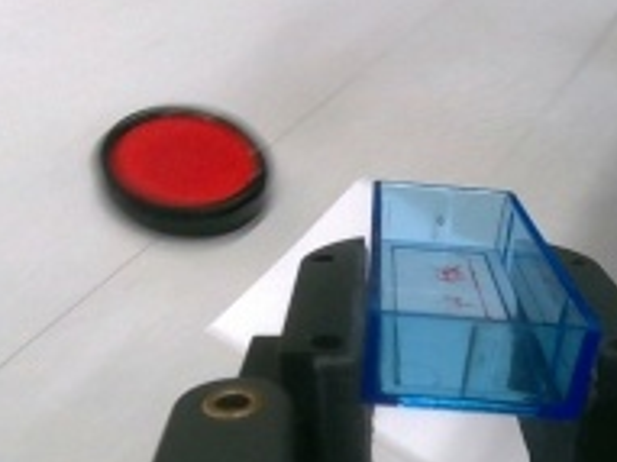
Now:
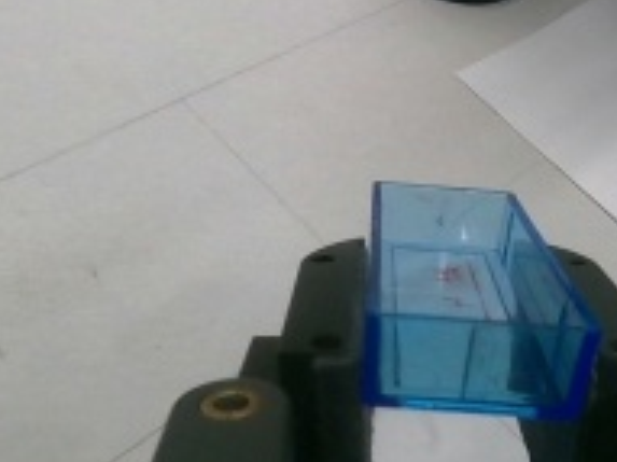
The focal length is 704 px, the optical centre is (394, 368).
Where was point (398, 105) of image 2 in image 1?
[150, 385]
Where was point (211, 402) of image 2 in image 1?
on the gripper
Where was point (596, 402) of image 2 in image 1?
on the gripper
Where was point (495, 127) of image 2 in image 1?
hidden
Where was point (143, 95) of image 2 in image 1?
out of view
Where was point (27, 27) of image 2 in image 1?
out of view
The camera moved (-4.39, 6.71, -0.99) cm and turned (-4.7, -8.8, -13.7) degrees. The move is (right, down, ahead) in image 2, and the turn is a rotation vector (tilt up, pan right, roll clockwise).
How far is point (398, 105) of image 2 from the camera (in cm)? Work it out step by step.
Same point in image 1: (150, 385)
Lens distortion: small
Without the rotation = (150, 385) rotated by (4.7, 8.8, 13.7) degrees = (274, 284)
Shift in y = 284 - 105 = 179 px
Pixels from centre = 284 - 368 = -84 px
Depth = (focal length · move down - pixels from centre · move ahead) / shift = (704 · 6.71 - (-84) · (-0.99)) / 179 = (4723.84 - 83.16) / 179 = 4640.68 / 179 = 25.9 cm
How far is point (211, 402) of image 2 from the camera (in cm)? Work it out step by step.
Same point in image 1: it moves with the camera, so can't triangulate
Estimated depth ≈ 8.2 cm
